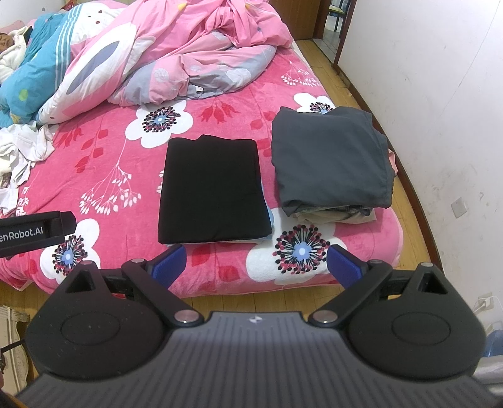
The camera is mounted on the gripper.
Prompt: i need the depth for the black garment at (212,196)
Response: 50.7 cm

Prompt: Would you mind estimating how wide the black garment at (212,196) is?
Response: 22.5 cm

